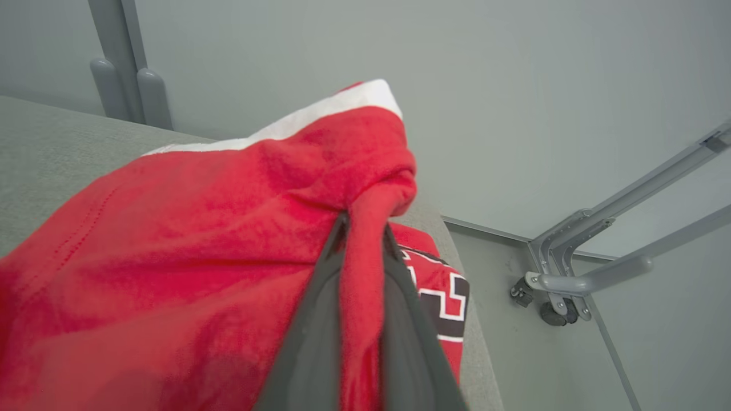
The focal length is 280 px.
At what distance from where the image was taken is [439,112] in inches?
21.42

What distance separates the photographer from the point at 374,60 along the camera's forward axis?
45.7 centimetres

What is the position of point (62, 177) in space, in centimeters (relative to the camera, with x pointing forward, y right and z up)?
(17.6, -19.9, 1.5)

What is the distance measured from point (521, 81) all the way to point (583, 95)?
0.137 m

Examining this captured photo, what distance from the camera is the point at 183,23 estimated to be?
0.393m

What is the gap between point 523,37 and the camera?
440 millimetres

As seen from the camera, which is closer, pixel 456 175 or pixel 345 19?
pixel 345 19

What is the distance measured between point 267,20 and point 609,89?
621 mm

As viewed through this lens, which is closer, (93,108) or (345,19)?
(345,19)

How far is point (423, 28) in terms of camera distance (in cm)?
42.3

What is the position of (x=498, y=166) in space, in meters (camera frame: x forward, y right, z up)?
(0.666, 0.325, 0.083)

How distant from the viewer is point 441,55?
1.499 ft

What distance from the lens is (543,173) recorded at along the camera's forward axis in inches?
27.08

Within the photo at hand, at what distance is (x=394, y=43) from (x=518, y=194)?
1.690ft

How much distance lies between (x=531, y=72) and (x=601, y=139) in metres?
0.279

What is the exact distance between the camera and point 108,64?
1.403 feet

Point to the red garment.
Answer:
[172,240]

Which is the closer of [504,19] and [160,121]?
[504,19]
